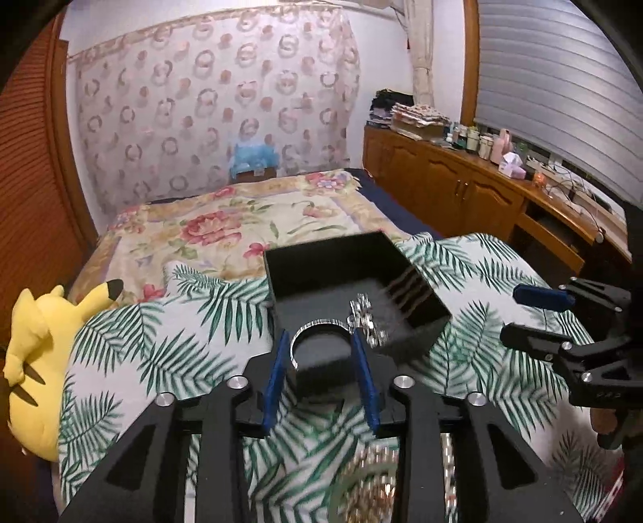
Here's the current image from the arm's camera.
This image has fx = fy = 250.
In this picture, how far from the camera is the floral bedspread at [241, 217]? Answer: 994 mm
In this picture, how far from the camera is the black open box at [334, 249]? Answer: 252 mm
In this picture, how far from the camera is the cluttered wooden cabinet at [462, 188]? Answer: 1194 mm
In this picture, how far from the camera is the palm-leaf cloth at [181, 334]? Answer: 219 mm
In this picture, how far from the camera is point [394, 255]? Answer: 240 mm
